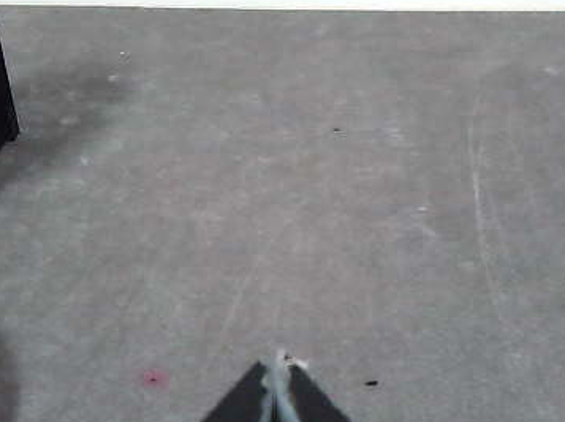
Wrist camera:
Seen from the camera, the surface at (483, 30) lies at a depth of 68.4 centimeters.
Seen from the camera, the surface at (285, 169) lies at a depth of 44.5 centimeters.
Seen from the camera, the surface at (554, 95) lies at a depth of 54.8 centimeters.
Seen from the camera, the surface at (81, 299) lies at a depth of 33.5 centimeters.
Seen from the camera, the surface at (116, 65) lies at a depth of 59.3 centimeters.
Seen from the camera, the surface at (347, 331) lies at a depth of 31.8 centimeters.
